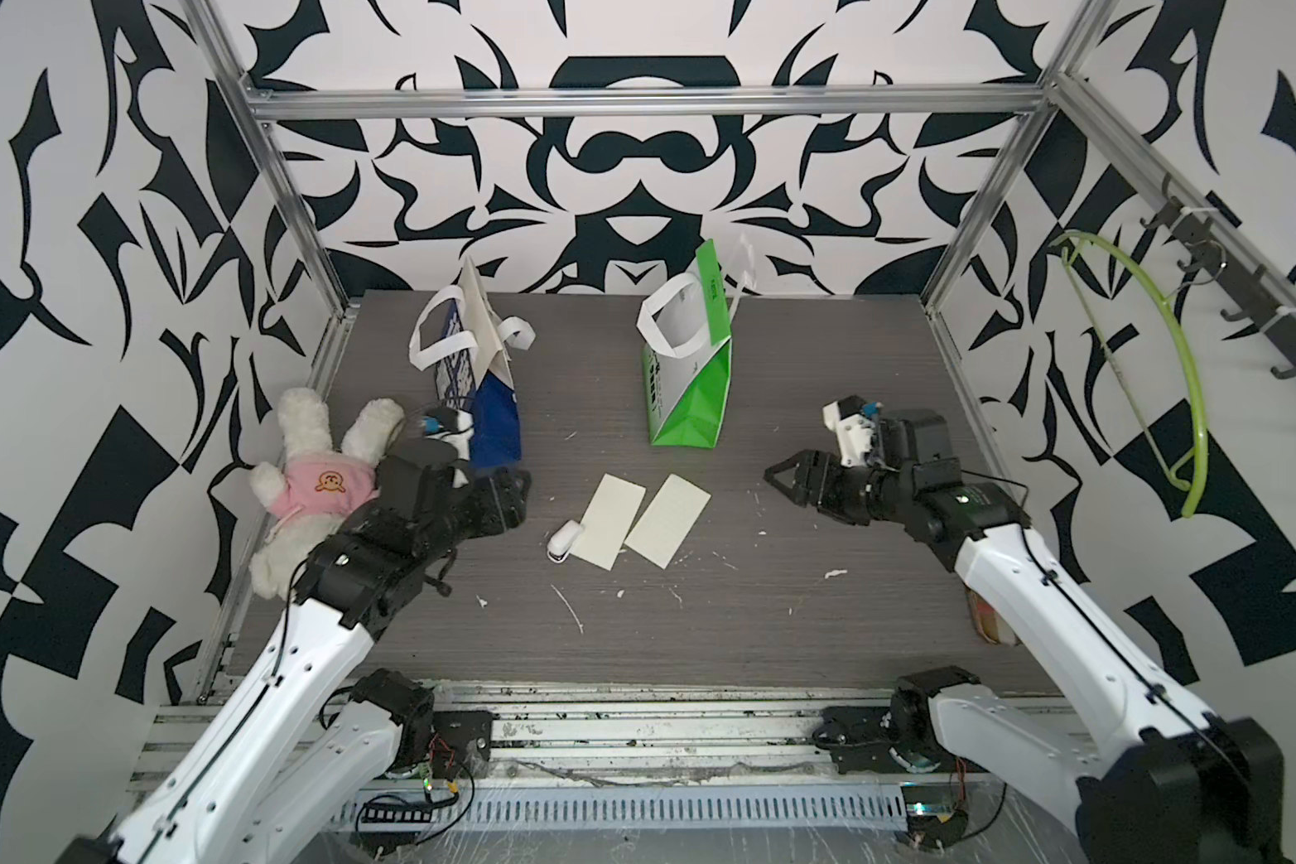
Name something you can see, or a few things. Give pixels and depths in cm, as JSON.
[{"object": "green hose loop", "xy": [1174, 477], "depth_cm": 71.2}]
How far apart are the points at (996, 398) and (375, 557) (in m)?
1.038
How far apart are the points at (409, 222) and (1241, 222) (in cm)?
113.9
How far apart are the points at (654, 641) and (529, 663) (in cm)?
16.6
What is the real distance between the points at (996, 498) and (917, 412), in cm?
10.7
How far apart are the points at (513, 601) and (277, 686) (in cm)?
43.6
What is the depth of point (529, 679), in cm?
79.7
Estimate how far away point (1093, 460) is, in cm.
86.8
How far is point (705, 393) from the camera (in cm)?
94.9
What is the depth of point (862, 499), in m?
0.689
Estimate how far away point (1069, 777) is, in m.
0.478
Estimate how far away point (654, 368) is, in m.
1.050
